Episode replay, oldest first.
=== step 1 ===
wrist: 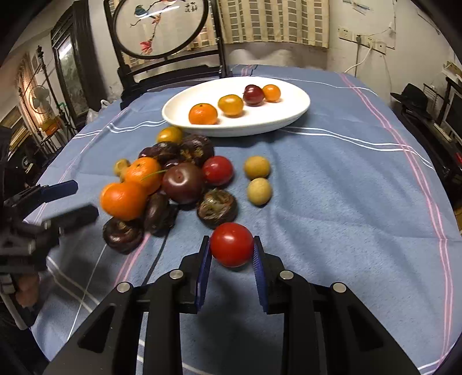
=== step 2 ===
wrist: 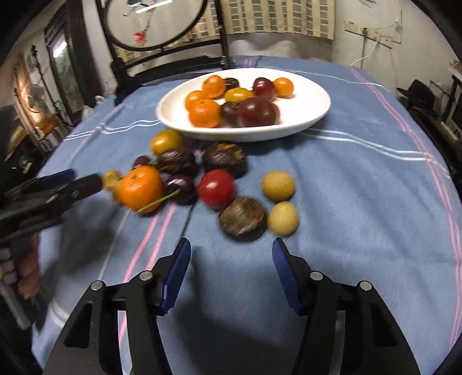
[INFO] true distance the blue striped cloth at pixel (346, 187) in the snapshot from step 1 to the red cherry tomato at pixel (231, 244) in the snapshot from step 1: 141 millimeters
